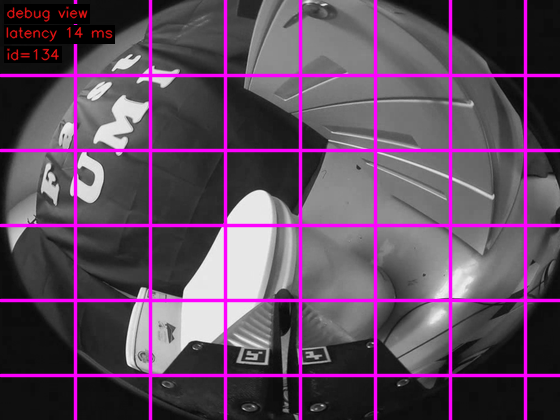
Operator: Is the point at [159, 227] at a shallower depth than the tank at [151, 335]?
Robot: no
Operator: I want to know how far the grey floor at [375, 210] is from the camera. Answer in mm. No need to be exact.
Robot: Somewhere near 556 millimetres.
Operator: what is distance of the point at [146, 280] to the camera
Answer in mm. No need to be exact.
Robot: It's roughly 959 millimetres from the lens.
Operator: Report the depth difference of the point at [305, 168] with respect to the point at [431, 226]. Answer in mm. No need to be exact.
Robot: My estimate is 771 millimetres.
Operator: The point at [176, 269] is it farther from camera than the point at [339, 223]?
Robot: yes
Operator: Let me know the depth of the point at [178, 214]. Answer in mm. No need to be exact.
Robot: It's about 971 millimetres away.
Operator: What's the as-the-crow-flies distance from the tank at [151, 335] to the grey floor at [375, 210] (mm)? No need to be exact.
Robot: Around 761 millimetres.
